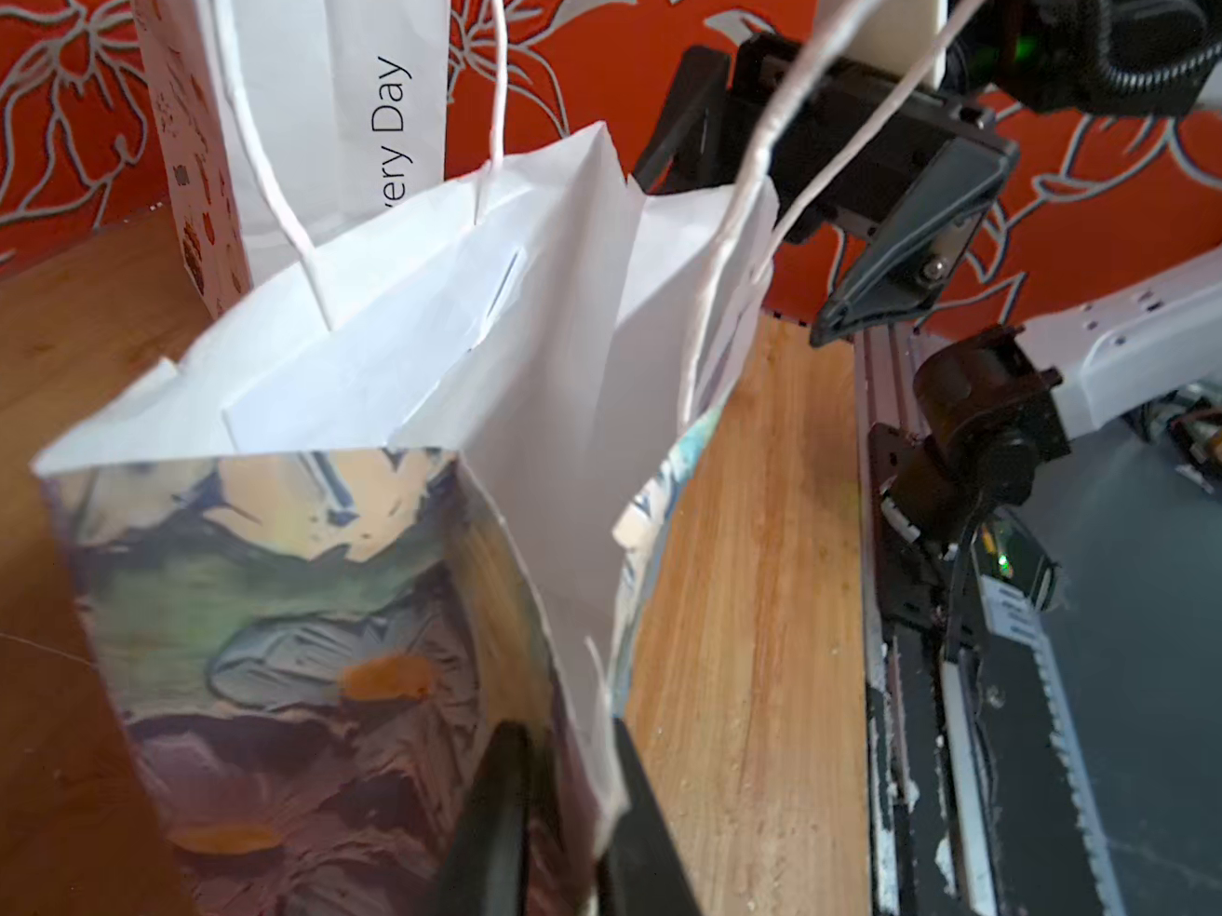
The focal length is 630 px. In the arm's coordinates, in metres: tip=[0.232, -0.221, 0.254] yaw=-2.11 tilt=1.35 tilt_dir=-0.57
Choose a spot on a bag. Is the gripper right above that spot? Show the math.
Bag: pixel (337, 3)
Where the gripper would land: (556, 748)
Error right in the picture ≈ -0.125 m
Error up in the picture ≈ 0.354 m
Picture right, in the arm's axes = (cos(yaw), sin(yaw)) = (cos(-2.11), sin(-2.11)) = (-0.513, -0.858)
Picture up, in the arm's axes = (-sin(yaw), cos(yaw)) = (0.858, -0.513)
Move = error right × picture right + error up × picture up = -0.125 × (-0.513, -0.858) + 0.354 × (0.858, -0.513) = (0.368, -0.074) m
Goal = tip + move = (0.232, -0.221) + (0.368, -0.074) = (0.600, -0.295) m
Length of the move = √(0.368² + (-0.074)²) = 0.375 m
Lined up (within 0.02 m)? 0.375 ≥ 0.02, so no
